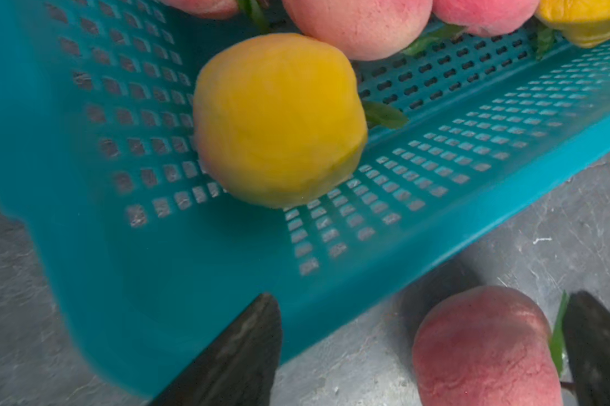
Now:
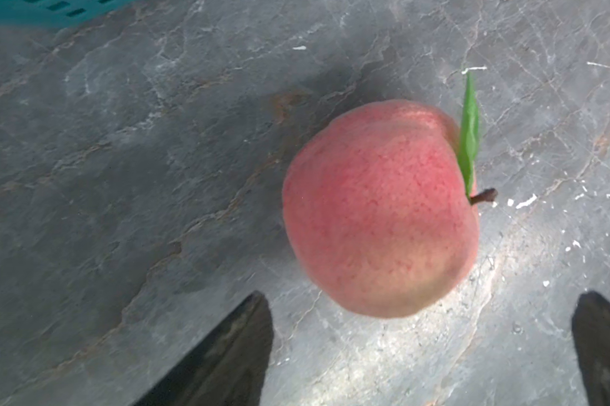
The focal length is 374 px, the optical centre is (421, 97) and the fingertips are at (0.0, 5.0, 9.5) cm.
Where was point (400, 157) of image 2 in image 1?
[522, 364]
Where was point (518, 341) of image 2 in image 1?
out of view
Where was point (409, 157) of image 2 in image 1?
[529, 365]
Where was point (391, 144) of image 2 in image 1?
[515, 350]
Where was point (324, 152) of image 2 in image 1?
[460, 342]
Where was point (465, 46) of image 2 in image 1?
[537, 221]
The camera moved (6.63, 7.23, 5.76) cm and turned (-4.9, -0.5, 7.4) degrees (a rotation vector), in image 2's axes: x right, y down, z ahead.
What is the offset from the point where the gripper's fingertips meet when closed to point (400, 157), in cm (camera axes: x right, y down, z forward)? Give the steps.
In image 1: (522, 364)
Lens distortion: small
With the camera's turn undone = (522, 364) rotated by (4.9, 0.5, -7.4) degrees = (550, 305)
Parallax in x = 550 − 400 = 150 px
Pixels from centre = 550 − 421 = 129 px
Depth = (focal length × move right − pixels from centre × move ahead) / parallax = (374 × 6.63 − 129 × 5.76) / 150 = (2479.62 − 743.04) / 150 = 1736.58 / 150 = 11.6 cm
Right of the camera ≈ -0.6 cm
Down from the camera ≈ 1.7 cm
Offset = (right, down, depth) − fingertips = (-0.6, 1.7, 11.6) − (0.0, 5.0, 9.5) = (-0.6, -3.3, 2.1) cm
Between the fingers? no
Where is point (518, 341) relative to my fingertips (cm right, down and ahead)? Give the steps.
In image 1: out of view, so can't triangulate
Depth ≈ 19.2 cm
Right of the camera ≈ 5.0 cm
Down from the camera ≈ 11.8 cm
Offset = (right, down, depth) − fingertips = (5.0, 11.8, 19.2) − (0.0, 5.0, 9.5) = (5.0, 6.8, 9.7) cm
Between the fingers? no
